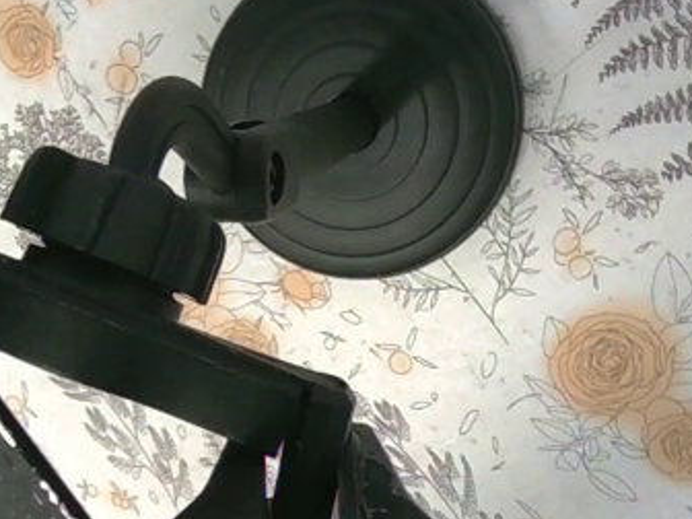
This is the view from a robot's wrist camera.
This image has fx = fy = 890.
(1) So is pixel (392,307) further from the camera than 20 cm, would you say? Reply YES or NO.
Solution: YES
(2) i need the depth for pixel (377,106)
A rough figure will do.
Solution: 31 cm
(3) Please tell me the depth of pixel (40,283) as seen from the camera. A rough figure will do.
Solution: 12 cm
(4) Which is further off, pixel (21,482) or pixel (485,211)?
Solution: Pixel (21,482)
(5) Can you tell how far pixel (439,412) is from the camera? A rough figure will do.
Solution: 34 cm
